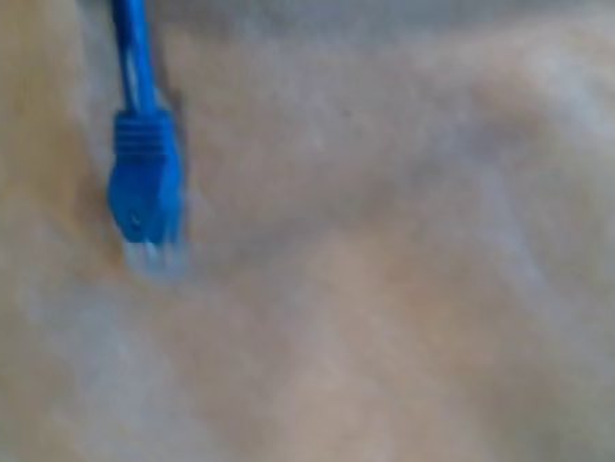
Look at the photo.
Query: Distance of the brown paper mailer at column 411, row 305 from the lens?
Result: 208 mm
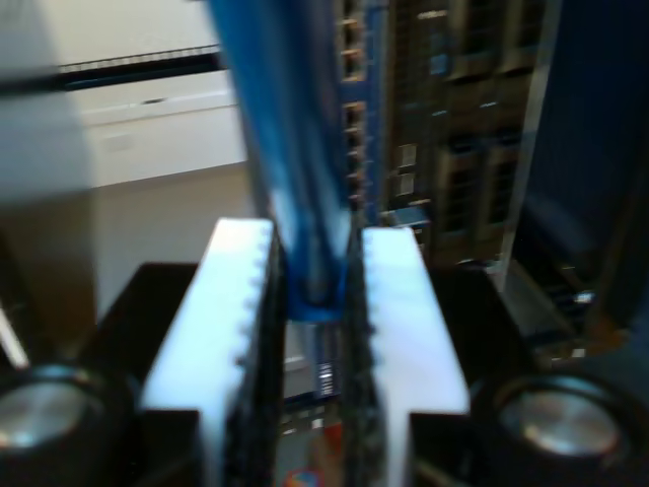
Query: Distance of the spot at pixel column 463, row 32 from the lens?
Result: 299 mm
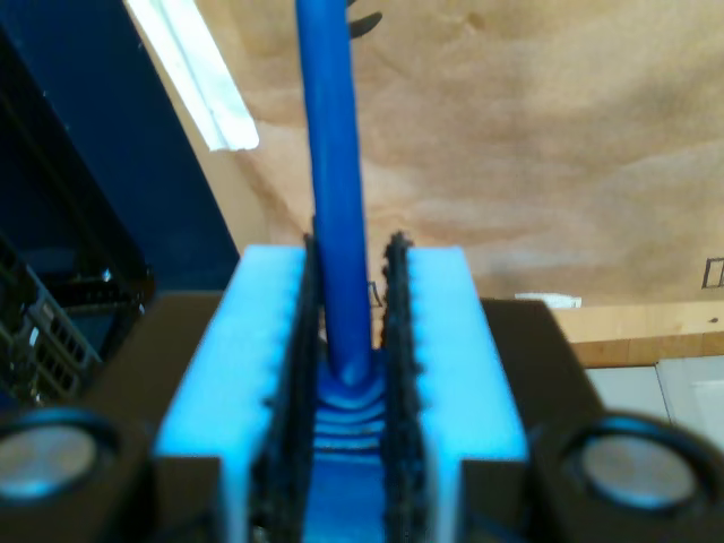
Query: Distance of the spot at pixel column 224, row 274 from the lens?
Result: 747 mm
